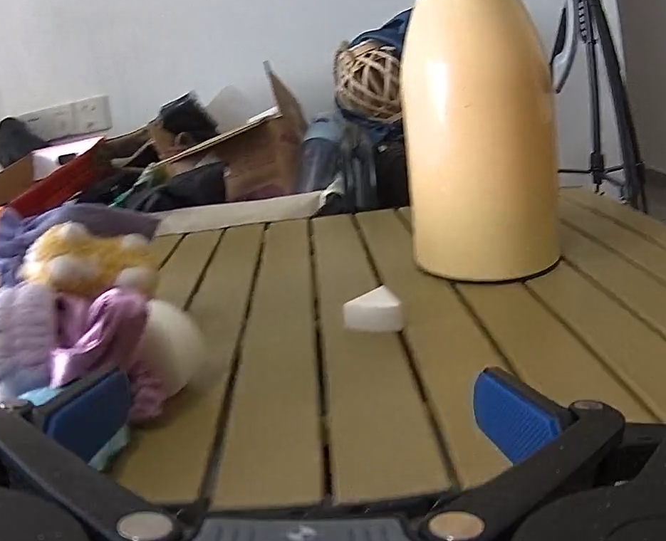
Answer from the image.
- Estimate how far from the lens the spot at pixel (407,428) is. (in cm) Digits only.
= 27.7
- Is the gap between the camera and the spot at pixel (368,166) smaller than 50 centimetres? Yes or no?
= no
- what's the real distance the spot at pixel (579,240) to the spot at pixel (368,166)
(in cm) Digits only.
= 32.5
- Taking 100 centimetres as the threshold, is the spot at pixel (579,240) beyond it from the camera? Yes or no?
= no
